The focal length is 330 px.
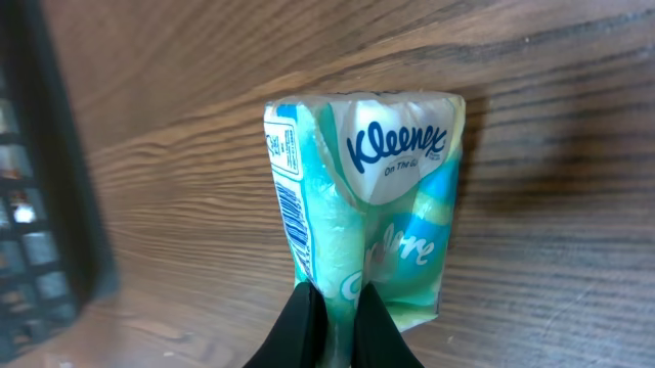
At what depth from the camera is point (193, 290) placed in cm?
24.7

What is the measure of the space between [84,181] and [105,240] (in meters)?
0.060

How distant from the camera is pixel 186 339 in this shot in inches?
10.78

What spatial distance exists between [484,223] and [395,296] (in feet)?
0.137

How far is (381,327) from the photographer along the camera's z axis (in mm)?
68

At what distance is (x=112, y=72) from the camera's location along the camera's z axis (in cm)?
24.4

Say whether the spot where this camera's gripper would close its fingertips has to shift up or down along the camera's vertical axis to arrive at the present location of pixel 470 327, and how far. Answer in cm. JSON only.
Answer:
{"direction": "down", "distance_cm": 2.1}

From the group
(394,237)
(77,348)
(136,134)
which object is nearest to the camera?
(394,237)

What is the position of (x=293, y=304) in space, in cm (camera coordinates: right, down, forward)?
(-0.9, 2.9, 8.0)

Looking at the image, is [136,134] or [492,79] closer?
[492,79]

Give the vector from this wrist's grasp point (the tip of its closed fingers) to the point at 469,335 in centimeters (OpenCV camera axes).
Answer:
(5.5, 2.4, 3.2)

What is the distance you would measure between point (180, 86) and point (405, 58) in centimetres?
14.3

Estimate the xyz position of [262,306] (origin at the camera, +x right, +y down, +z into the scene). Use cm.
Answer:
(-4.0, 7.3, 20.1)

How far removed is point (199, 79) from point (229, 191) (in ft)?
0.216

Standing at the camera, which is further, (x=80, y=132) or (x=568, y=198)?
(x=80, y=132)

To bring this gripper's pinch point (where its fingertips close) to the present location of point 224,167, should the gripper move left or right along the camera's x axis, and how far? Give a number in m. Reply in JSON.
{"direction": "left", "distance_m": 0.059}

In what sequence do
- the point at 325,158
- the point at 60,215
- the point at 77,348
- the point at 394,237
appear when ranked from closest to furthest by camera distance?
the point at 325,158
the point at 394,237
the point at 60,215
the point at 77,348

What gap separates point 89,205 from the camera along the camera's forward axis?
310 millimetres

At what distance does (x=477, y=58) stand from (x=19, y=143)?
332 mm

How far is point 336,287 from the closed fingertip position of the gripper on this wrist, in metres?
0.020

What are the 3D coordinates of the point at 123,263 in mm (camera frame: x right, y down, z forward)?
(-196, 75, 315)

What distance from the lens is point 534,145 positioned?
0.101 metres

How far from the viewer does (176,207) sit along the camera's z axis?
0.233 meters

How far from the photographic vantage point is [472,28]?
103mm

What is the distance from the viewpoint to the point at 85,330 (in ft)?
1.493

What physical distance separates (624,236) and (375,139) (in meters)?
0.080
